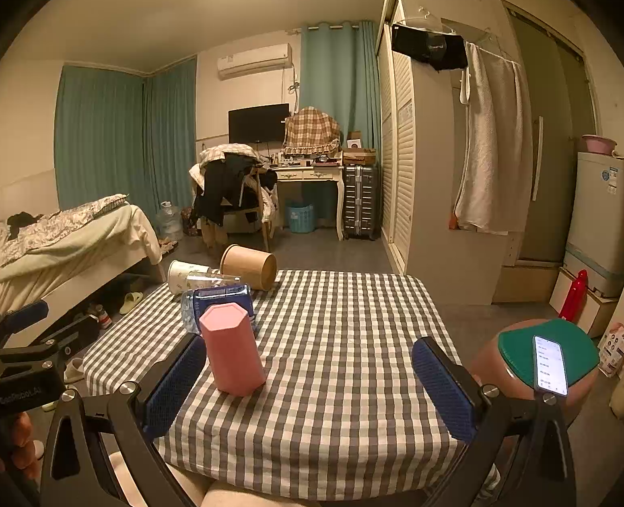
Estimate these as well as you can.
distance camera to the surface at (337, 386) (m): 0.26
nearer item, the surface at (416, 80) vs the surface at (373, 178): surface at (416, 80)
distance camera to the surface at (414, 226) (m): 1.14
range to the surface at (345, 109) (m): 2.32
